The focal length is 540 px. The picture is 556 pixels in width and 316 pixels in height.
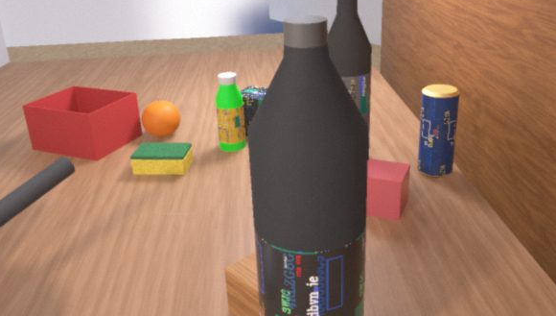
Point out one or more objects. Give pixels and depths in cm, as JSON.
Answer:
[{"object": "bin", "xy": [82, 128], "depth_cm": 90.7}, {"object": "can", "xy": [437, 130], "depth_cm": 77.8}, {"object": "bottle", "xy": [230, 114], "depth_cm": 91.0}, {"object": "block", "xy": [387, 188], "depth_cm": 69.5}]

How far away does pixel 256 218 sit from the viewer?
402 mm

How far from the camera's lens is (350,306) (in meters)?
0.415

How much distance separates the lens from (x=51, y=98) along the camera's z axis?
3.290 feet

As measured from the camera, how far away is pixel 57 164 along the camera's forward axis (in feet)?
1.870

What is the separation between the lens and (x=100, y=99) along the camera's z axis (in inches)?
40.66

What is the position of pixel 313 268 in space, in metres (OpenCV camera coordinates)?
(0.026, 0.079, 0.388)

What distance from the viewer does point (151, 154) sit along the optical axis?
858 millimetres

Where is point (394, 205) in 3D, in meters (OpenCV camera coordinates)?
(0.152, 0.061, 0.700)

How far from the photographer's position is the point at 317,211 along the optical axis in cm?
36.9

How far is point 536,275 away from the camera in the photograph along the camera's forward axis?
59.3 centimetres
